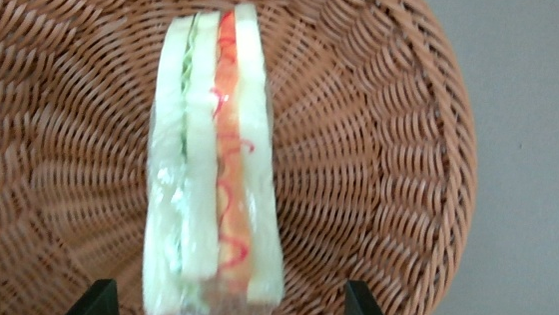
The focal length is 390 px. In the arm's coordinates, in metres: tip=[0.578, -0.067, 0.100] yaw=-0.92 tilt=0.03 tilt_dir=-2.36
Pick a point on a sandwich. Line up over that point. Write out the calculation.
Sandwich: pixel (213, 188)
Where the gripper would land: (234, 286)
Offset right in the image ≈ -0.007 m
Offset up in the image ≈ 0.044 m
Image right, in the arm's axes = (cos(yaw), sin(yaw)) = (cos(-0.92), sin(-0.92)) = (0.606, -0.796)
Image up, in the arm's axes = (-sin(yaw), cos(yaw)) = (0.796, 0.606)
Move = offset right × image right + offset up × image up = -0.007 × (0.606, -0.796) + 0.044 × (0.796, 0.606) = (0.031, 0.032) m
New position = tip + move = (0.578, -0.067) + (0.031, 0.032) = (0.609, -0.035) m
Distance to move = √(0.031² + 0.032²) = 0.045 m
Lined up to begin with (within 0.02 m)? 0.045 ≥ 0.02, so no
